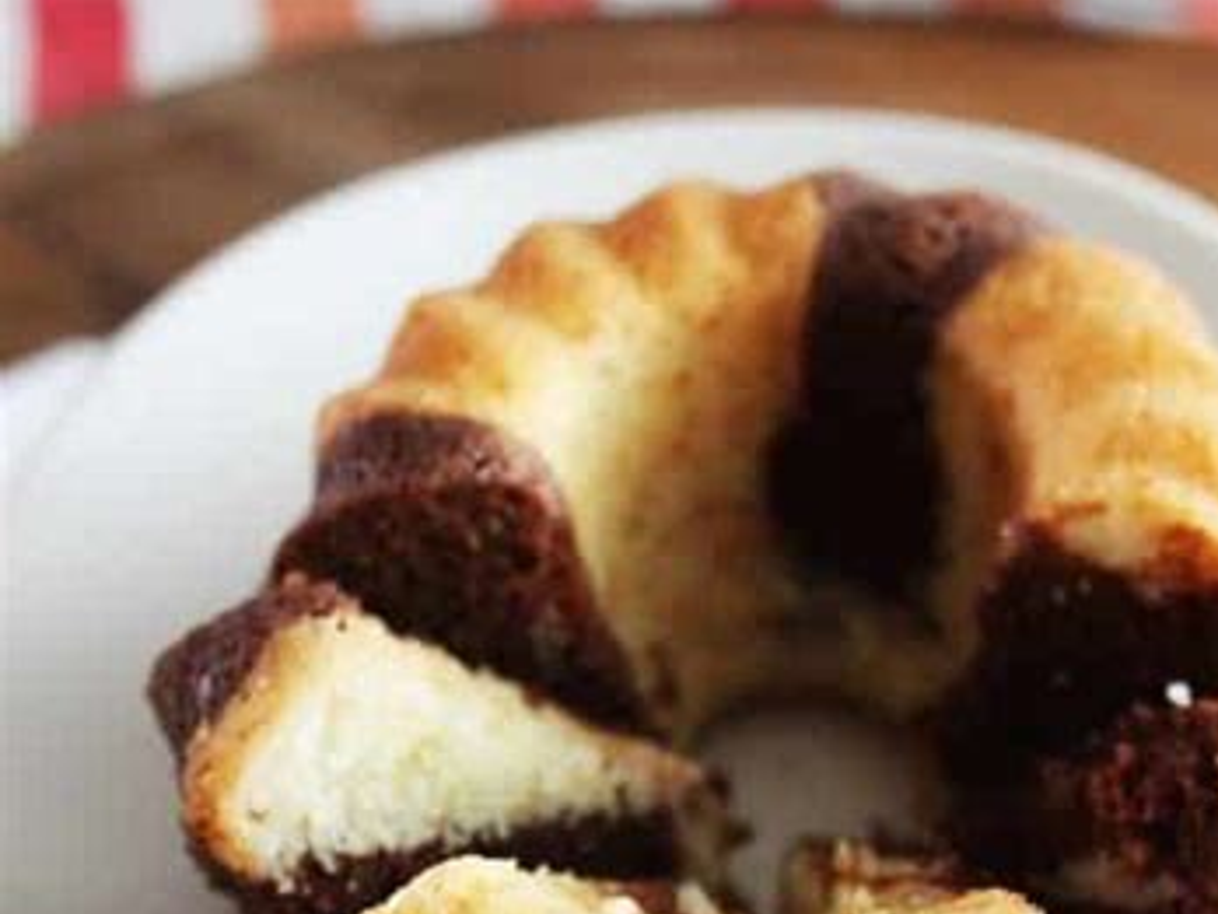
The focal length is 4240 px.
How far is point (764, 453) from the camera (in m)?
0.47
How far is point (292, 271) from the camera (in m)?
0.48
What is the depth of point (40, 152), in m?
0.53
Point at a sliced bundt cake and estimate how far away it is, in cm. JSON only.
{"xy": [827, 471], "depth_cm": 46.7}
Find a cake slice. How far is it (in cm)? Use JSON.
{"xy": [397, 768], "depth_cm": 41.8}
